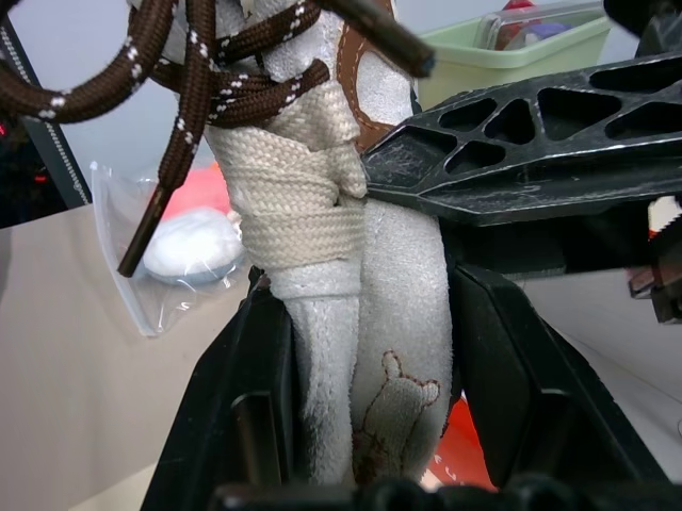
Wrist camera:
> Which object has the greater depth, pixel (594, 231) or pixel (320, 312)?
pixel (594, 231)
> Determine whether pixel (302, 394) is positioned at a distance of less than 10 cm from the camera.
yes
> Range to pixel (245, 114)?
6.7 cm
